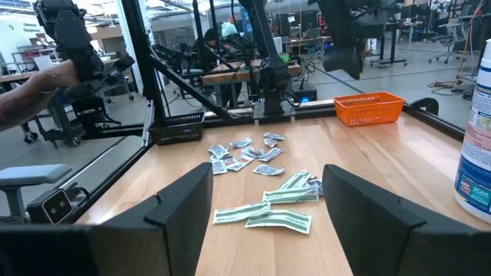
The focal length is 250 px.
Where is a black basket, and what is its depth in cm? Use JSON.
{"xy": [174, 129], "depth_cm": 67.7}
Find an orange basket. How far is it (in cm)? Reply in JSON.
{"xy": [369, 108], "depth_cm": 62.7}
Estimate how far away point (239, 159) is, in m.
0.545
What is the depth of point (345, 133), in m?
0.608
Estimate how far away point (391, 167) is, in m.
0.442
